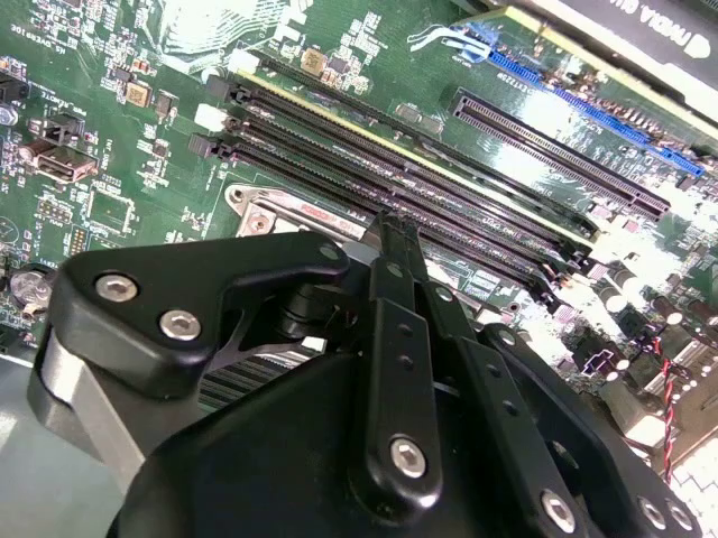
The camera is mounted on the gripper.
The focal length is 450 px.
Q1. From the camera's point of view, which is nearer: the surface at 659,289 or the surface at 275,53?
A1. the surface at 275,53

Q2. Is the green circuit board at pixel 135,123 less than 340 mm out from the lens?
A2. yes

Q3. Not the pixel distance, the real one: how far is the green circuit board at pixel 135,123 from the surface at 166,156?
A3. 15 mm

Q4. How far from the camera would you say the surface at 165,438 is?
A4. 67 mm

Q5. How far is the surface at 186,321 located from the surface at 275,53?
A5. 111 mm

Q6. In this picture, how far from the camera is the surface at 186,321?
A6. 75 mm

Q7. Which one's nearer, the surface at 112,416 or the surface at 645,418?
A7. the surface at 112,416

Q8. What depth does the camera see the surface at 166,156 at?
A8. 168 mm

